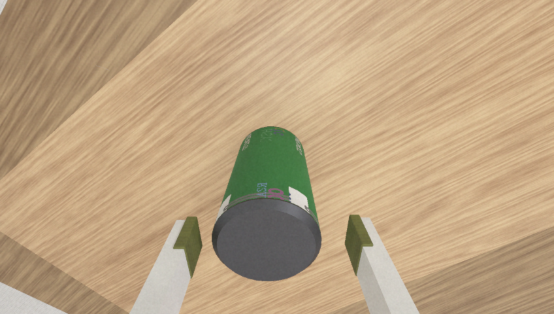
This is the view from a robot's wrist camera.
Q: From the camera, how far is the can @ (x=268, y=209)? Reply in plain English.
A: The camera's distance to the can @ (x=268, y=209) comes out to 13.2 cm.
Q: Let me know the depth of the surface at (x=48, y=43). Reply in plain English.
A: The surface at (x=48, y=43) lies at roughly 20.8 cm from the camera.
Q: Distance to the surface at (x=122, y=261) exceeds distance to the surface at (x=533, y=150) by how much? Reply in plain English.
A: Taking the surface at (x=533, y=150) as the reference, the surface at (x=122, y=261) is farther away by 7.7 cm.
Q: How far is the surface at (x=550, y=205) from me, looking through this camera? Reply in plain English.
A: In camera coordinates, the surface at (x=550, y=205) has a depth of 28.0 cm.
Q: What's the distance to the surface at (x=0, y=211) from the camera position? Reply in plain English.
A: In this image, the depth of the surface at (x=0, y=211) is roughly 29.0 cm.
